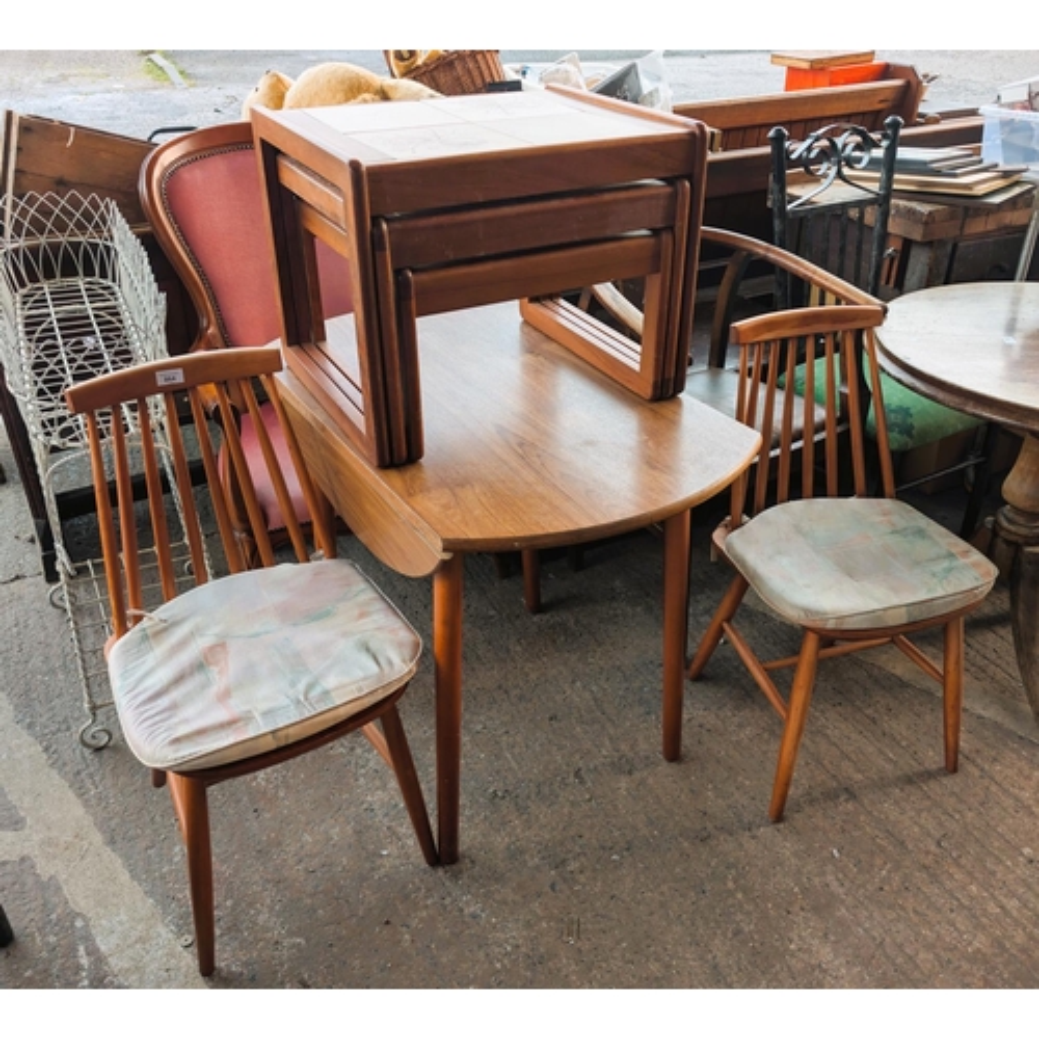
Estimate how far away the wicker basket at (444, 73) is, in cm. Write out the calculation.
Edges: (389, 72), (504, 72)
Actual size ≈ 38.5 cm
Size in the image = 504 − 389 = 115 px
Focal length ≈ 930 px
Depth = focal length × actual size / size in the image = 930 × 38.5 / 115 = 311.3 cm
